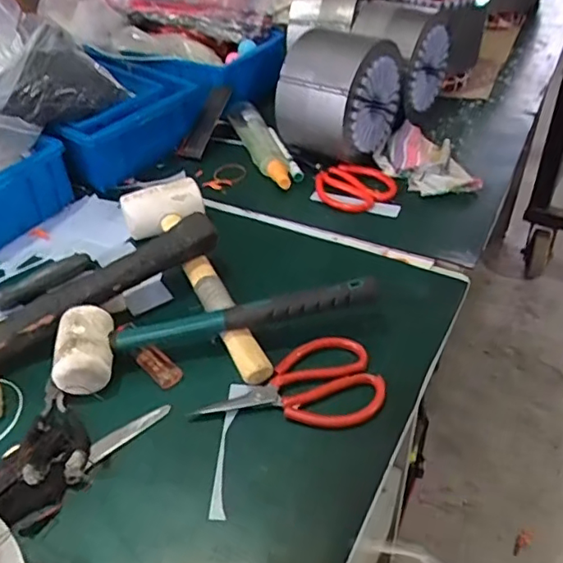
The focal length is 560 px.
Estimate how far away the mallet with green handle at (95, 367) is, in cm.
51.0
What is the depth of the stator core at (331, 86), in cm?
74.3
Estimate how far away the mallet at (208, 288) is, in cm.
56.7
